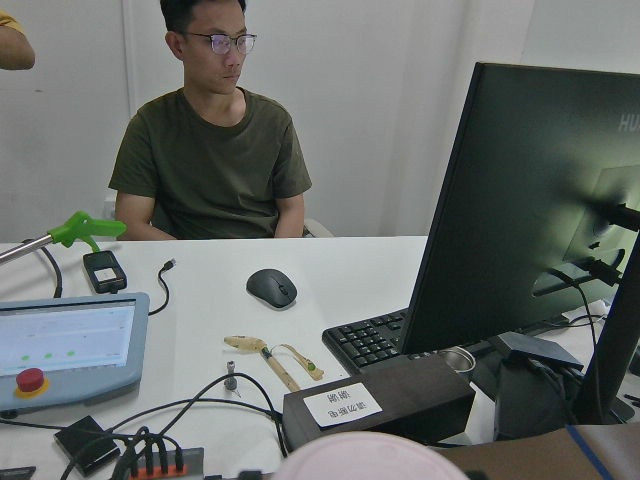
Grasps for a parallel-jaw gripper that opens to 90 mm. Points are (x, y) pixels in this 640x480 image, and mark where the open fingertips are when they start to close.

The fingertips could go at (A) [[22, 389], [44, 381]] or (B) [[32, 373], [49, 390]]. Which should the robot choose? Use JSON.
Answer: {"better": "B", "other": "too_narrow"}

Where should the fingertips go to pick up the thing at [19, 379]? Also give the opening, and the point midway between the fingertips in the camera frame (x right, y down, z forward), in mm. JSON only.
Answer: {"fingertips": [[9, 394], [56, 378]], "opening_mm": 52, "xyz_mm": [-352, 181, 564]}

